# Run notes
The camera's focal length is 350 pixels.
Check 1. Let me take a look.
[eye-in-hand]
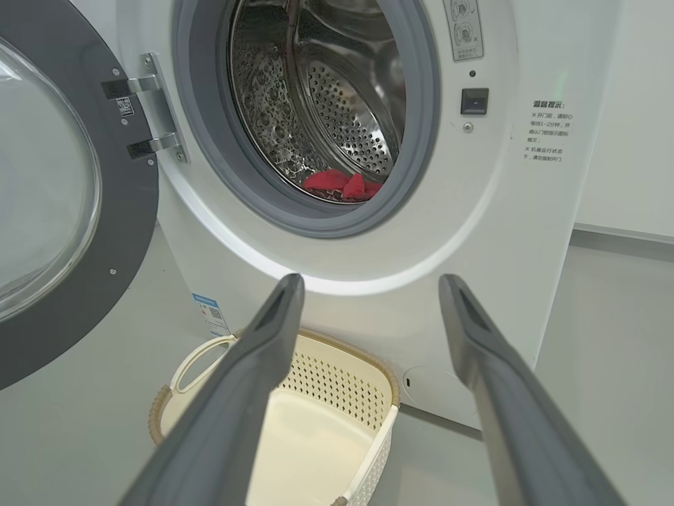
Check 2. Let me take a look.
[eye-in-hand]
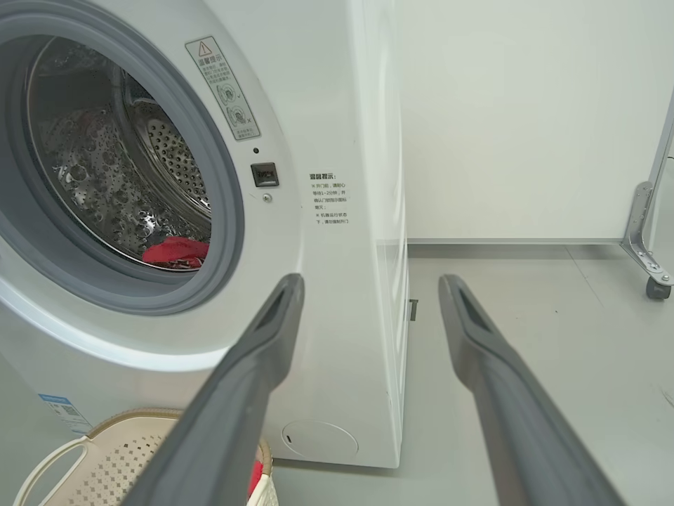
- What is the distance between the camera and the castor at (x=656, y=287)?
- 69.3 centimetres
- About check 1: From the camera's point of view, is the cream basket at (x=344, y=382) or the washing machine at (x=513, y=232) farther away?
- the cream basket
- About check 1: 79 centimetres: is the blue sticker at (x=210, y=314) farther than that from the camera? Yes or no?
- no
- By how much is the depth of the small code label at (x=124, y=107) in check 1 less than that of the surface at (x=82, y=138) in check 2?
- 13.8 centimetres
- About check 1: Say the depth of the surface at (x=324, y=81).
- 71.2 centimetres
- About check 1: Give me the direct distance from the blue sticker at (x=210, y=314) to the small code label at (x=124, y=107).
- 34.8 centimetres
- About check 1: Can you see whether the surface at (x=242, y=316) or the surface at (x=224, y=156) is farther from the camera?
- the surface at (x=242, y=316)
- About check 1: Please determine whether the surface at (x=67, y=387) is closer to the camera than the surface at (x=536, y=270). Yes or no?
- no
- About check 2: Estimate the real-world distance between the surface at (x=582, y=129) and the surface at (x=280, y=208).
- 75.0 centimetres
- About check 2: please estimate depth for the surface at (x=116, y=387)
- 46.8 centimetres
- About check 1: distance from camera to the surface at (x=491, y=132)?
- 28.3 centimetres
